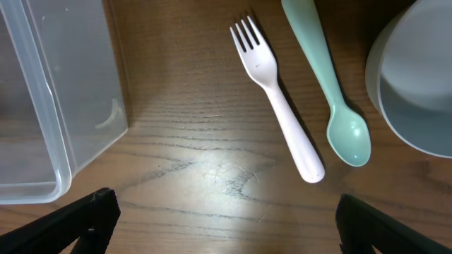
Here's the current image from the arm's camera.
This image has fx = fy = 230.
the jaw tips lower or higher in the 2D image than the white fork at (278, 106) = lower
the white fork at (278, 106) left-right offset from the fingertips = 4.7 centimeters right
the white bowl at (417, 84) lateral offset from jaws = 15.7 centimeters right
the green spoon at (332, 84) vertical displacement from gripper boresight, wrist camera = 2.4 centimeters up
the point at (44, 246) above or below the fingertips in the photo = below
